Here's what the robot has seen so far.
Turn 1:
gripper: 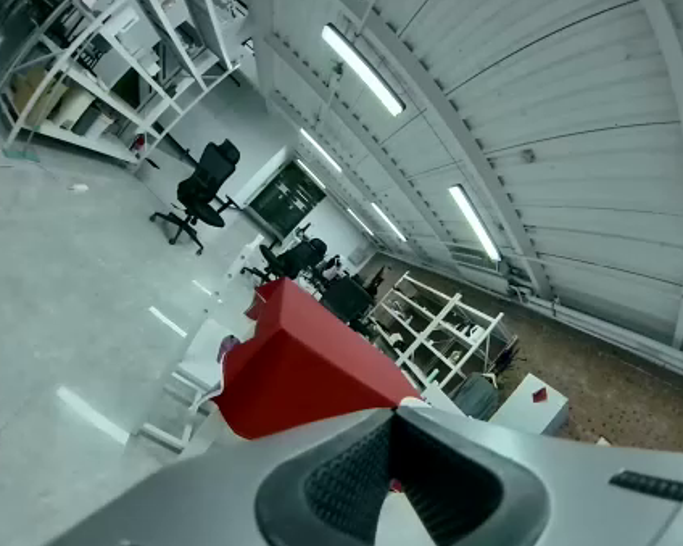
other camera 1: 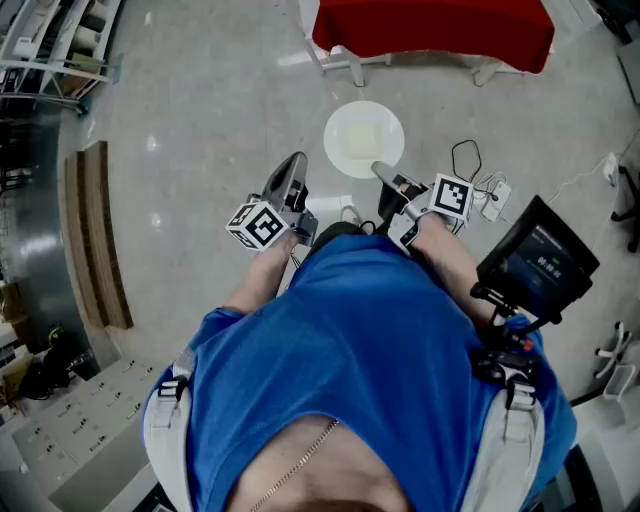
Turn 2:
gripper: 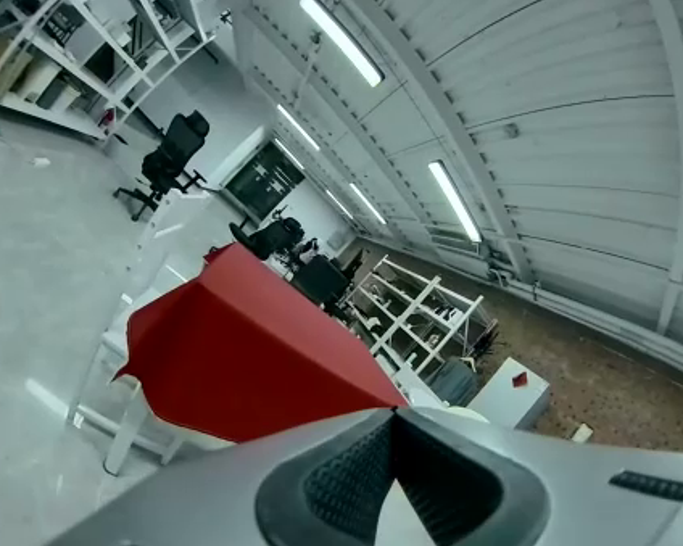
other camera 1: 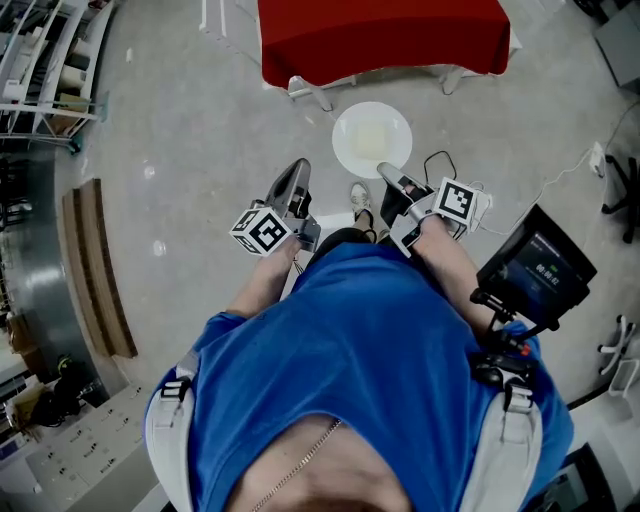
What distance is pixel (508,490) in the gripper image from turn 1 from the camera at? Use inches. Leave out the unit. 1.5
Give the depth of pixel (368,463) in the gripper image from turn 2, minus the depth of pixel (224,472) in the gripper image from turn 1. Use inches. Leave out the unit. 0.9
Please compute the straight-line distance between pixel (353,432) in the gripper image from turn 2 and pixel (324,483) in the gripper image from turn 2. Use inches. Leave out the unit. 0.9
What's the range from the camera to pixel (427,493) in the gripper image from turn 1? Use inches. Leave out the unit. 2.8
